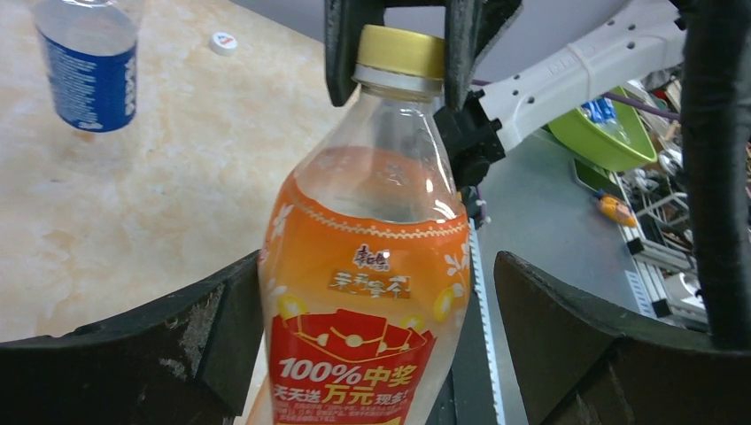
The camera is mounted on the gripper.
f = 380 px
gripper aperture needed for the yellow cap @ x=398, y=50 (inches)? about 0.5 inches
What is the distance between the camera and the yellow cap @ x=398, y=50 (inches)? about 4.5 inches
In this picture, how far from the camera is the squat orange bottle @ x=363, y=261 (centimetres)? about 10.0 centimetres
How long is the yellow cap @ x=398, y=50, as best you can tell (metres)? about 0.027 metres
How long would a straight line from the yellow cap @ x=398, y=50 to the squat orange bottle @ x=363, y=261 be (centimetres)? about 6.4 centimetres
